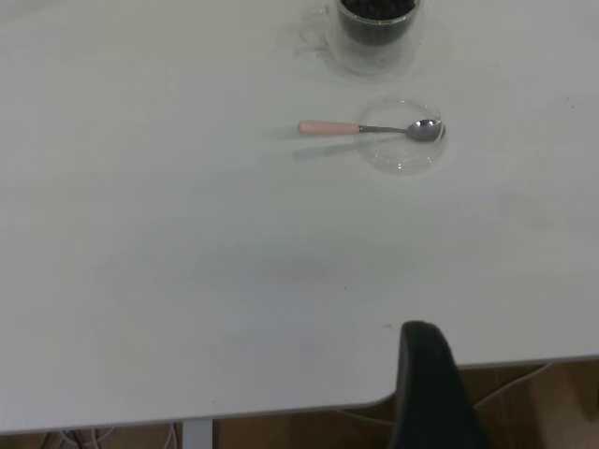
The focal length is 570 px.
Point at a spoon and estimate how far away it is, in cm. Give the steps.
Position in the image: (423, 130)
Endpoints: (298, 130), (441, 130)
Apparent size = 441 − 298 = 143 px
Actual size ≈ 13.9 cm
Distance from the camera = focal length × actual size ÷ apparent size = 570 × 13.9 ÷ 143 = 55.4 cm
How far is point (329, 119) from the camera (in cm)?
57.5
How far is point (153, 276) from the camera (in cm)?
50.1
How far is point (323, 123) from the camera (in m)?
0.568
